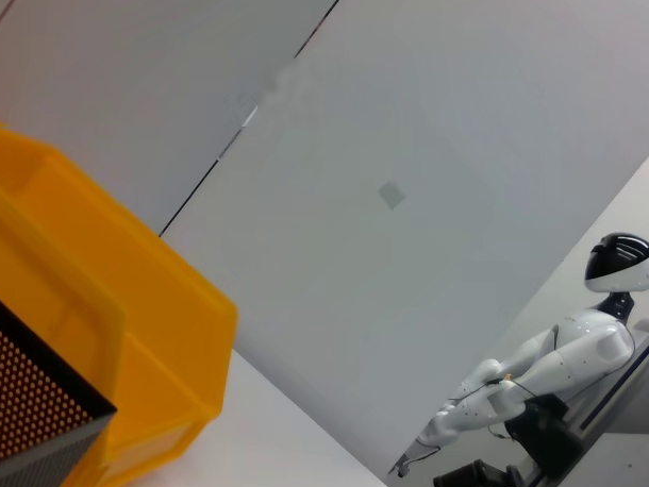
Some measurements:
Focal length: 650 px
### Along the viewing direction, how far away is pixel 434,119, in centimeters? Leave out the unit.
76.2

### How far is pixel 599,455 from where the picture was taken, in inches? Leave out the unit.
71.1

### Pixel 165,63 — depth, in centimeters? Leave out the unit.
57.6

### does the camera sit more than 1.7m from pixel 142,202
no

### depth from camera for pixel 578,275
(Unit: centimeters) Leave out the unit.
238.5

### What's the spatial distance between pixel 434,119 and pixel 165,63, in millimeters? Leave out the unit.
327

